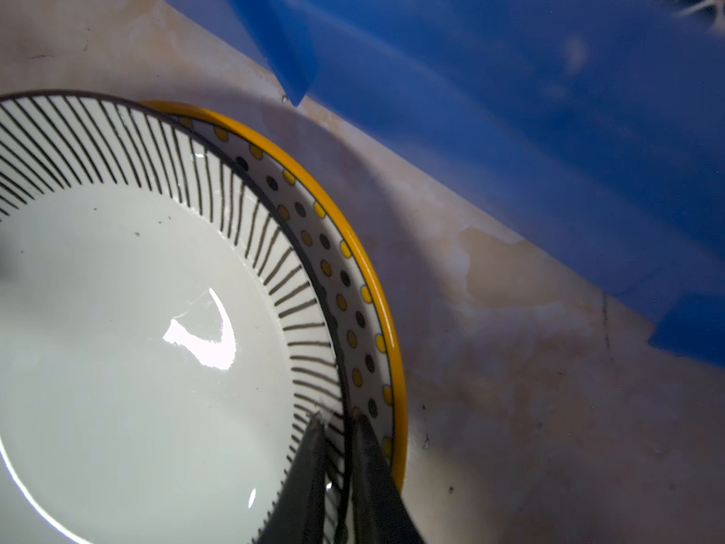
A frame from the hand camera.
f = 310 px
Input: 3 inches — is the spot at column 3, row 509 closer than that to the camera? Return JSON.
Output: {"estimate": false}
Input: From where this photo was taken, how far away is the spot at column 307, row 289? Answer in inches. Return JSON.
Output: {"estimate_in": 3.9}
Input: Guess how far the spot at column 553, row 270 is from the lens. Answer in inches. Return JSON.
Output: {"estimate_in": 5.0}
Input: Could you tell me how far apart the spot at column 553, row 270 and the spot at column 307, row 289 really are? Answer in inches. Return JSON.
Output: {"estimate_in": 3.8}
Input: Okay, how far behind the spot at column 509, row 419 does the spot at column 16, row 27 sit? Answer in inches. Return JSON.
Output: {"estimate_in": 0.8}
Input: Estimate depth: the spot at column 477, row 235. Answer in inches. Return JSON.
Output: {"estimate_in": 5.0}
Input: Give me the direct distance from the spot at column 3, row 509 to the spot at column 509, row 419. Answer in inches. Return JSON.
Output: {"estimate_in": 8.1}
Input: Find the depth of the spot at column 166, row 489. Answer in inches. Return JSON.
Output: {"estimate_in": 4.6}
